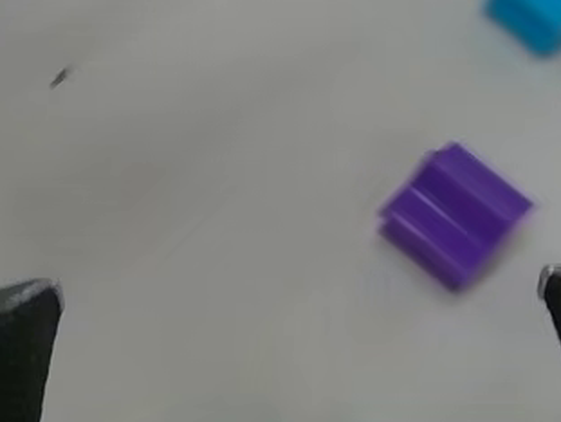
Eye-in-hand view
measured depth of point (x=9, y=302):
8 centimetres.
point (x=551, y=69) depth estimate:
24 centimetres.
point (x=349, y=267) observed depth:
20 centimetres.
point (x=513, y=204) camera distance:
18 centimetres.
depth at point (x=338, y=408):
18 centimetres.
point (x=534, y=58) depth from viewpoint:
24 centimetres.
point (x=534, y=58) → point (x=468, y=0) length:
3 centimetres.
